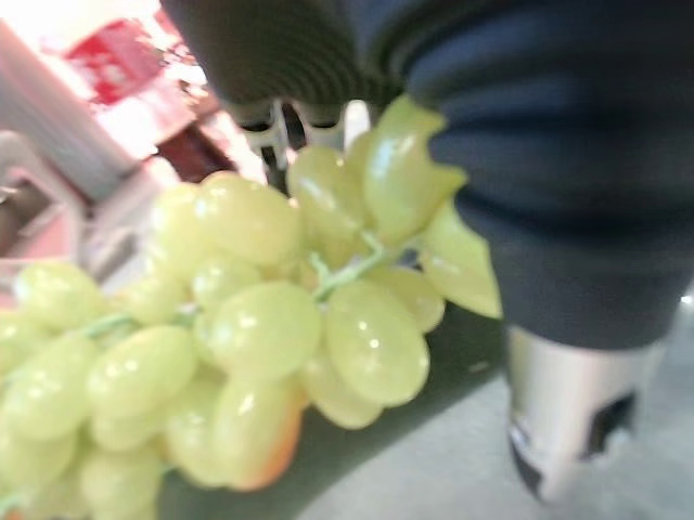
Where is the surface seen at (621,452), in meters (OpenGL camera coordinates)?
(0.087, -0.055, -0.108)

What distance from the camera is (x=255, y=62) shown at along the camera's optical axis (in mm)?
75

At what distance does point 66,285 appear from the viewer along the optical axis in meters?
0.12

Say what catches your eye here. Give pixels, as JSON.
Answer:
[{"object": "grapes", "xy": [260, 326]}]

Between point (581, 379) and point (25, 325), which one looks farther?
point (25, 325)

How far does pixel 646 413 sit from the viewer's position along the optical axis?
11.1 cm

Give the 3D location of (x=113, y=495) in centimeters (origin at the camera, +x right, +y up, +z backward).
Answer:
(-8.0, -7.1, -11.1)

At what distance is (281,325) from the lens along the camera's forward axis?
91mm

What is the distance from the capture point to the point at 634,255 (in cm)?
4.9

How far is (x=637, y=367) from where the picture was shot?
0.06m

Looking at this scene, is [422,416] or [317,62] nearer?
[317,62]

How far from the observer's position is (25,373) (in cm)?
10.2

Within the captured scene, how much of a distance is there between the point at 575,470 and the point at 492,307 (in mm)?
43

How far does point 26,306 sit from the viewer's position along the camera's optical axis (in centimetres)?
11.5

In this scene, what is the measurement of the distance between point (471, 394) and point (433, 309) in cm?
5.3

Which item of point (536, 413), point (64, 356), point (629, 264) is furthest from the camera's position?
point (64, 356)

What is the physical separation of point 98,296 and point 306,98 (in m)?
0.10
